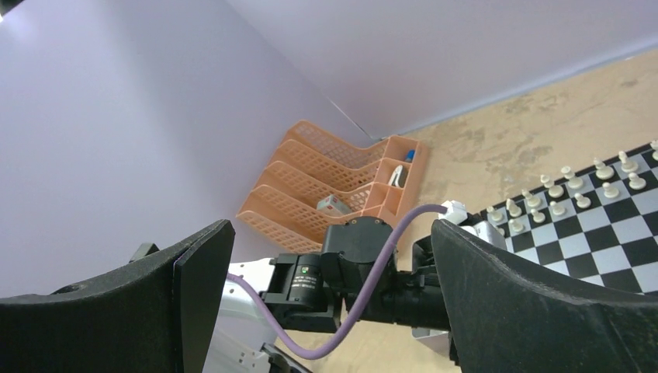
A straight line from the surface at (70, 298) to the surface at (431, 152) would be 87 cm long.
From the viewpoint of this photo, the surface at (586, 279) is 41 cm away.
The camera is separated from the surface at (112, 199) by 75 cm.
Of the surface at (70, 298) and the surface at (438, 169), nearest the camera position is the surface at (70, 298).
The surface at (431, 152) sits 87 cm from the camera.
The surface at (112, 70) is at a depth of 78 cm.
The distance from the camera to the surface at (372, 62) comes out to 91 cm.
